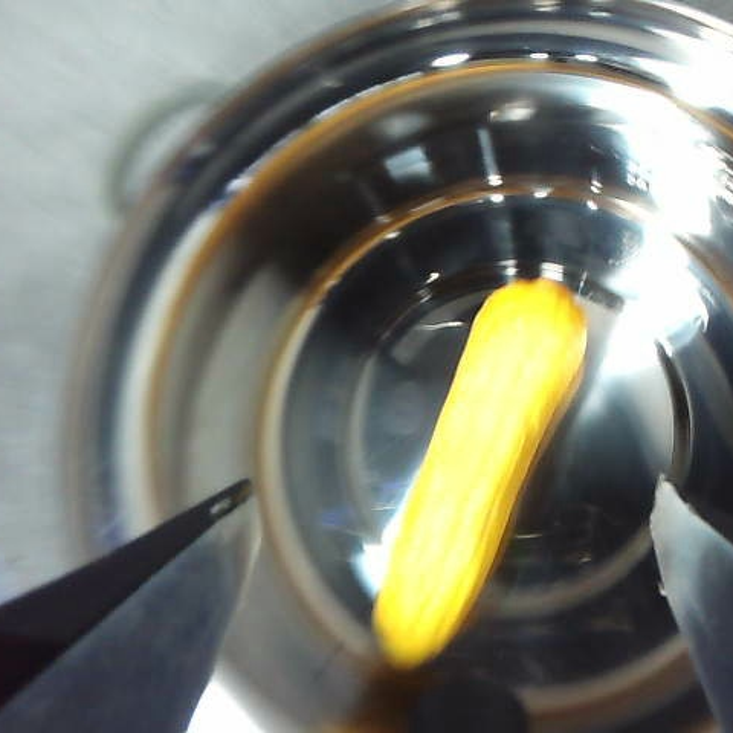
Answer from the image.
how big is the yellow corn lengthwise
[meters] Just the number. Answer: 0.136
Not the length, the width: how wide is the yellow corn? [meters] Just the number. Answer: 0.035
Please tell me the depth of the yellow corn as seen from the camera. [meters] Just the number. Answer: 0.217
